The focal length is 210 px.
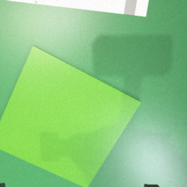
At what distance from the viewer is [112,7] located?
0.166m

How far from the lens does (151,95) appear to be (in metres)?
0.186

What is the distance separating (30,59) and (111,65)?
0.228 feet

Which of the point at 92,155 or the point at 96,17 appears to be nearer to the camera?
the point at 96,17

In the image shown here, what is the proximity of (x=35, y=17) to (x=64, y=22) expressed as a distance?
0.94 inches

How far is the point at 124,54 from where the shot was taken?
6.95 inches

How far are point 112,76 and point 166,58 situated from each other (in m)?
0.049

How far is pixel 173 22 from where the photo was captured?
0.169m

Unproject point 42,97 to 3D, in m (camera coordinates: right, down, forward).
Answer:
(-0.045, 0.004, 0.186)

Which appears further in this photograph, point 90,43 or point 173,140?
point 173,140

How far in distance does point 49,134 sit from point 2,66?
7.5 cm

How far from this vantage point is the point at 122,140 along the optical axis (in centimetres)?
19.9

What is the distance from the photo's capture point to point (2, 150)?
0.670 feet

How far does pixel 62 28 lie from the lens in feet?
0.562

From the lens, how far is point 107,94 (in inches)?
7.25

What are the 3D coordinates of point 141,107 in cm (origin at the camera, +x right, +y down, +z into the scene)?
(4.4, 1.3, 19.0)
